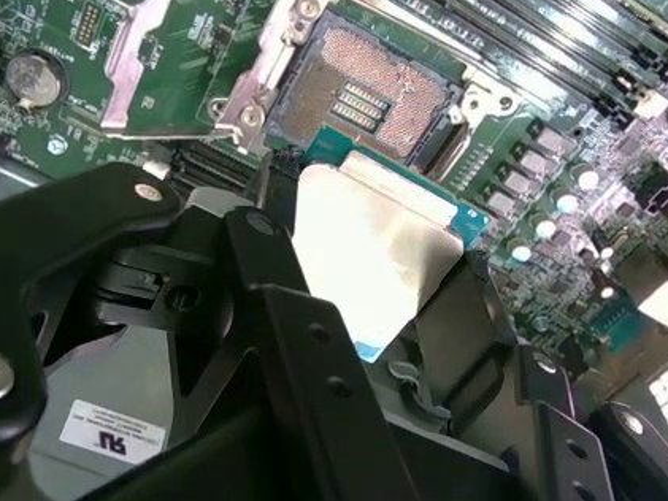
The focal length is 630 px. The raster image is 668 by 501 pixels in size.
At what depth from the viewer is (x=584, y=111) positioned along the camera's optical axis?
242mm

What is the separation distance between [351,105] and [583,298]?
0.143 metres

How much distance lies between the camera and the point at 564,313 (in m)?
0.297

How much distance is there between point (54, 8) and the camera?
22.6 centimetres

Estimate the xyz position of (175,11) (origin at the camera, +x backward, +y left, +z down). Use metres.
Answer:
(-0.226, 0.057, -0.086)

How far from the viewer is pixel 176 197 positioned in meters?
0.108

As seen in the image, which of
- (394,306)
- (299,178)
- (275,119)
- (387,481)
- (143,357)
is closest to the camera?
(387,481)

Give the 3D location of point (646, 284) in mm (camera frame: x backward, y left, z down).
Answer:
(-261, -130, 14)

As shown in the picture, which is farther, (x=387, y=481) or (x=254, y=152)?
(x=254, y=152)

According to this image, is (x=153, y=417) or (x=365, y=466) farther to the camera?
(x=153, y=417)

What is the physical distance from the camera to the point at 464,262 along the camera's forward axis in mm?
149

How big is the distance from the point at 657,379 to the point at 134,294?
0.244 meters

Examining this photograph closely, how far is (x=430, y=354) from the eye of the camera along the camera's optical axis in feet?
0.480

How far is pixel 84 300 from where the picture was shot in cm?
10.0

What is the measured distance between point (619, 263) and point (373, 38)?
149 mm

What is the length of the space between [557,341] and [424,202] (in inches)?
7.57

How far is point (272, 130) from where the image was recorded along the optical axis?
9.65 inches

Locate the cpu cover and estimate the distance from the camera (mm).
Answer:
(127, 62), 182 mm
